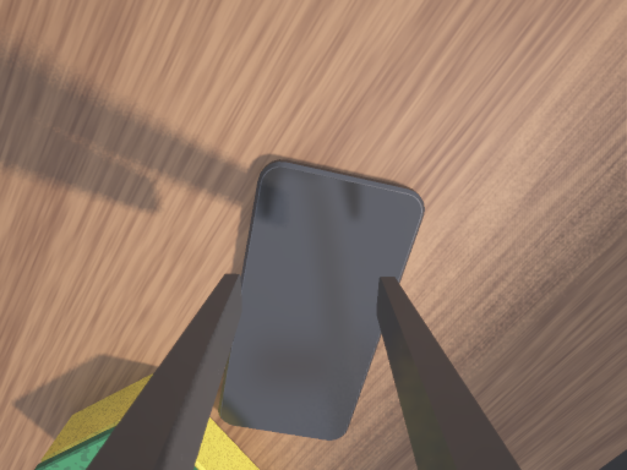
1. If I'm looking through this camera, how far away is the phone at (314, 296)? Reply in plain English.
Roughly 7.3 in.
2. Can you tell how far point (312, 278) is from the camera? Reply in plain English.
I'd estimate 7.2 in.
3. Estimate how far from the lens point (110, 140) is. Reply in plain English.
Point (110, 140) sits about 6.5 in away.
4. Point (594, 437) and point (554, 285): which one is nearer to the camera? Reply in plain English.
Point (554, 285) is nearer.
